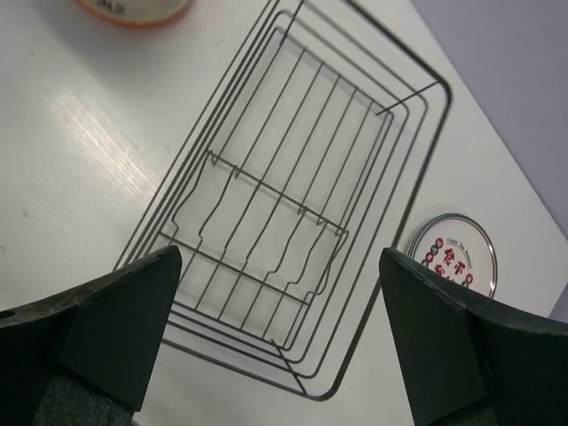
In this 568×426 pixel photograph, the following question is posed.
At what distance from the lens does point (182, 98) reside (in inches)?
16.56

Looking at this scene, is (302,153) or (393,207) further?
(393,207)

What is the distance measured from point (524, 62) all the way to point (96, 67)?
1.914 feet

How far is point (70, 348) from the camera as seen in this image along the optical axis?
0.252 feet

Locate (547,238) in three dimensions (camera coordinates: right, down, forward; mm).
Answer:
(490, 54, 662)

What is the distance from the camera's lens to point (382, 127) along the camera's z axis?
526 mm

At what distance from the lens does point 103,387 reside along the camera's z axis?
0.09 m

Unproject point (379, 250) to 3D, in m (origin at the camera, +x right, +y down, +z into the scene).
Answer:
(0.129, 0.059, 0.514)

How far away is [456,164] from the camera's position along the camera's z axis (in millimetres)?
581

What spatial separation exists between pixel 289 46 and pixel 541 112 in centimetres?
41.1

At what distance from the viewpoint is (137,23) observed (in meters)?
0.40

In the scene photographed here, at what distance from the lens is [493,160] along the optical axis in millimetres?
615

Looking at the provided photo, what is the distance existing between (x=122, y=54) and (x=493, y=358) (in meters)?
0.46

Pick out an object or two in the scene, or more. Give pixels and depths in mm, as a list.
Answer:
- rack (267,186): 448 mm

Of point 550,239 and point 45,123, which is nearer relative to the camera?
point 45,123

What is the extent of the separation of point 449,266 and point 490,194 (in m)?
0.17

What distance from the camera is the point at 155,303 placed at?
0.406 ft
